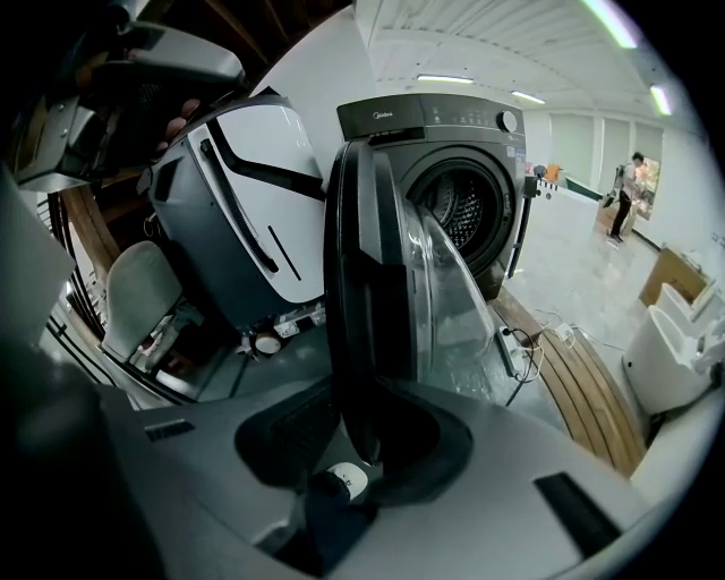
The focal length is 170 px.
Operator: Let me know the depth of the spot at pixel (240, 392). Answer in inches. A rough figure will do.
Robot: 28 inches
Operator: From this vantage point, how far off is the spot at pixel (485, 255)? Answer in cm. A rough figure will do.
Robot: 56 centimeters
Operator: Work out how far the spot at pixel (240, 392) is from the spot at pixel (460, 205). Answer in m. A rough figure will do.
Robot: 1.29 meters
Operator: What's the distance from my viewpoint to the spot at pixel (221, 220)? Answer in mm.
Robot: 458 millimeters
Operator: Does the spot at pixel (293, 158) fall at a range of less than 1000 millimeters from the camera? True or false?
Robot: True
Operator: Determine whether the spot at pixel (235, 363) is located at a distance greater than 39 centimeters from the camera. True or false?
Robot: True
